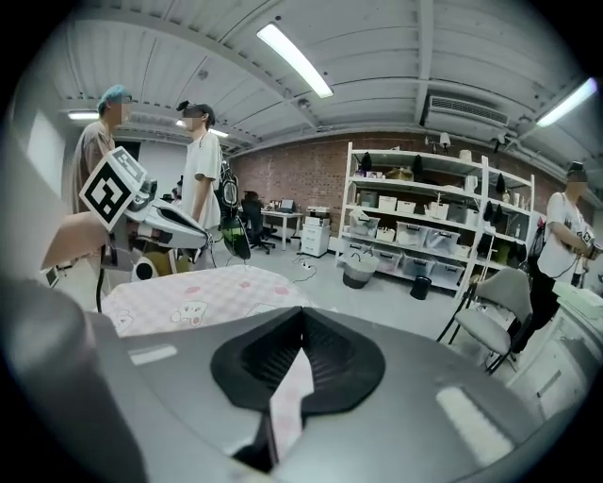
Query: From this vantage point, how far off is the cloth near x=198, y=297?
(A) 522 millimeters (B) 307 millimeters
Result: B
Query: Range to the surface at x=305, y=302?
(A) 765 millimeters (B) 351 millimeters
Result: B
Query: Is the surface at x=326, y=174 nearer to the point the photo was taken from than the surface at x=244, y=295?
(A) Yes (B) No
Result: B
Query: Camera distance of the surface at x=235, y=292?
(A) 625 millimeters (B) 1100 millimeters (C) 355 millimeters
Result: C
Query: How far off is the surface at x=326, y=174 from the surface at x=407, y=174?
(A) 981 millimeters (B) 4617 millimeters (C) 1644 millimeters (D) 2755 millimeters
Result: C
